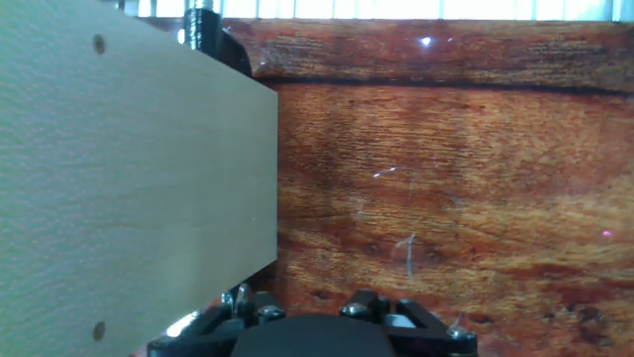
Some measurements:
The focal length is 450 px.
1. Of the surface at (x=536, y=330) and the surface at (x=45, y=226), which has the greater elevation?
the surface at (x=45, y=226)
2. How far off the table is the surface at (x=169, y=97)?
roughly 21.0cm
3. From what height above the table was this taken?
roughly 42.2cm
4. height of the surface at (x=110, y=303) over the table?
roughly 26.0cm
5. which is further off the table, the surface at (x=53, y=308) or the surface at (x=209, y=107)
the surface at (x=53, y=308)
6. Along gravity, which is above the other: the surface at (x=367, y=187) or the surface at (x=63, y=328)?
the surface at (x=63, y=328)
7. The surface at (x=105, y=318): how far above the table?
roughly 26.3cm
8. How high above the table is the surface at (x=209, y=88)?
roughly 16.4cm
